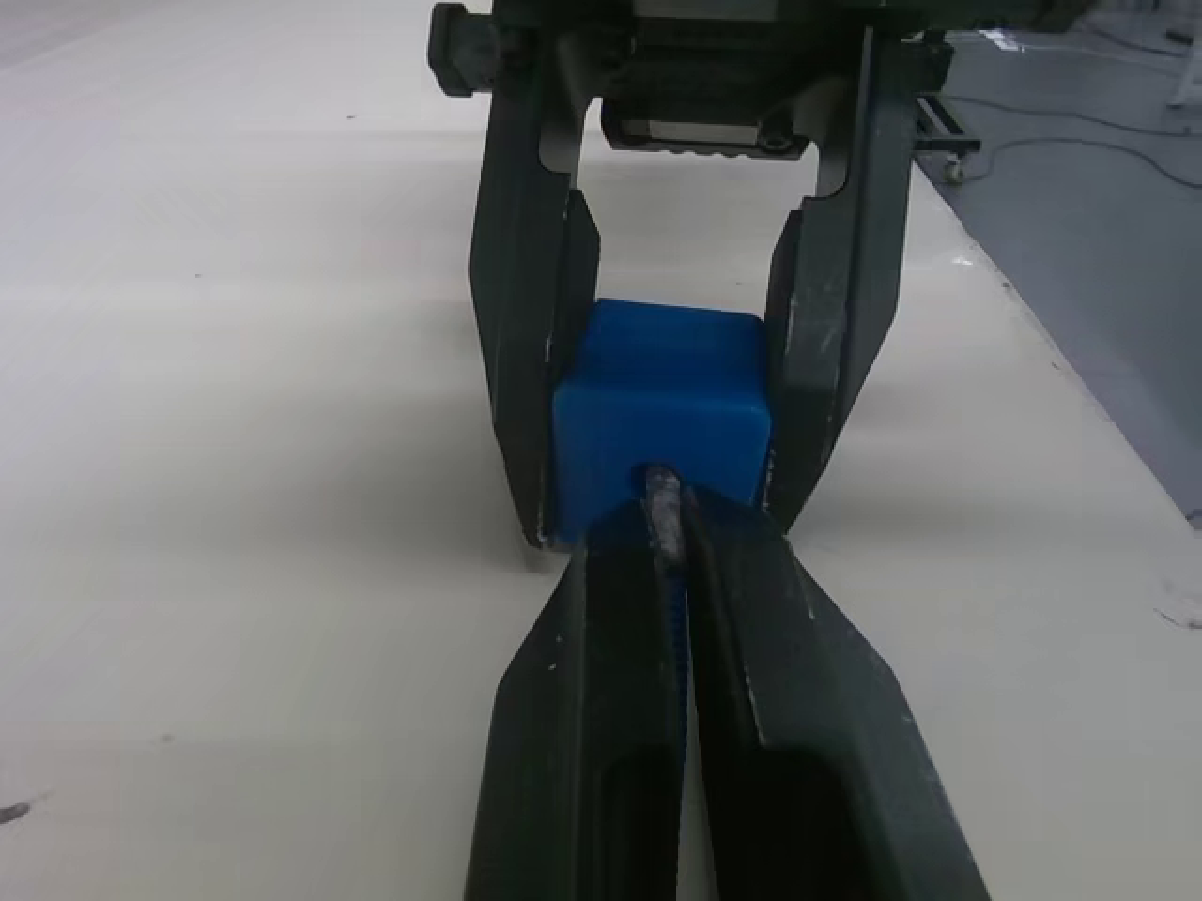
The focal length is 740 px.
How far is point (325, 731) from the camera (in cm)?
9.3
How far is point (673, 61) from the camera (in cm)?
11.8
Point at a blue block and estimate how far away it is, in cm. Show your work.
Location: (662, 385)
Opposite edges: (552, 422), (768, 415)
Span in pixels = √((768 - 552)² + (422 - 415)²) = 216 px
Real span ≈ 2.9 cm
Depth = focal length · real span / span in pixels = 740 · 2.9 / 216 = 9.9 cm
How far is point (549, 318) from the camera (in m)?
0.102
